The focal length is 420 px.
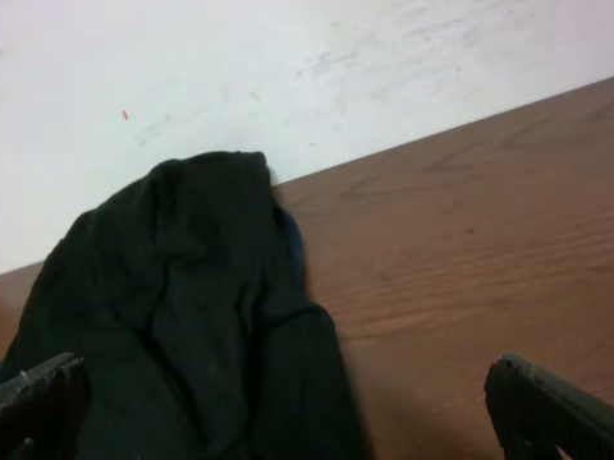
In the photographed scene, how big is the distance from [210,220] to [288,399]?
7.75 inches

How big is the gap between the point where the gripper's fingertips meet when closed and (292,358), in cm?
20.5

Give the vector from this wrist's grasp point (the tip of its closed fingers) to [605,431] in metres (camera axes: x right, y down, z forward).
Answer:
(0.051, -0.003, -0.030)

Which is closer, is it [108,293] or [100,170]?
[108,293]

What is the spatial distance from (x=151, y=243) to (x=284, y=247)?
0.408ft

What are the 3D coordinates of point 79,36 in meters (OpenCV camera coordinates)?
(-0.284, -0.243, 0.506)

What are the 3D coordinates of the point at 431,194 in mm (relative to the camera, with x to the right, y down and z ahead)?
(139, -39, 470)

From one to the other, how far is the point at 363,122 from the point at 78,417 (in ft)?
1.81

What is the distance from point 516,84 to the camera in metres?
0.58

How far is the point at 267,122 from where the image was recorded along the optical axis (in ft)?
1.89

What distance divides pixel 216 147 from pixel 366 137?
0.703ft

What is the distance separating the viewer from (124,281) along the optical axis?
358mm

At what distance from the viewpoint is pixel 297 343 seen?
30.3 centimetres

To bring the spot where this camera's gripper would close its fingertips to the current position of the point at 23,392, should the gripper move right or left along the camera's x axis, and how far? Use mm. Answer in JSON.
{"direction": "left", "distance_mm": 46}

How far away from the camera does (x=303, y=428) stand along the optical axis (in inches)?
9.85

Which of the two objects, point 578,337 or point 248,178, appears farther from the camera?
point 248,178

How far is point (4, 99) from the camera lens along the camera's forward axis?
0.53 meters

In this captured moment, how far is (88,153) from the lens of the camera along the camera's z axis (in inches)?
22.66

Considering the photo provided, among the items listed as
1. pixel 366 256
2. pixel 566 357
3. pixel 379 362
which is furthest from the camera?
pixel 366 256

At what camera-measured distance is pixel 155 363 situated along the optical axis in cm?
28.9

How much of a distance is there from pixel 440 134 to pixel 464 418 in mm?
440

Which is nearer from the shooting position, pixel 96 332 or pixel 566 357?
pixel 566 357

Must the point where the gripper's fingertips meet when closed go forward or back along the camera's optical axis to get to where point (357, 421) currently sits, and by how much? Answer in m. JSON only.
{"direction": "forward", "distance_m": 0.167}

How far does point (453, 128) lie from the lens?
60.5 cm

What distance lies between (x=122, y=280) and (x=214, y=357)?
13.2 centimetres

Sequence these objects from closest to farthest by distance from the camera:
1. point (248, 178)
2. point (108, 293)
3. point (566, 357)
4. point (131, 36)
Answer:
point (566, 357)
point (108, 293)
point (248, 178)
point (131, 36)

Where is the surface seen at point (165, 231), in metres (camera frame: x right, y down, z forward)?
(-0.134, 0.002, 0.390)
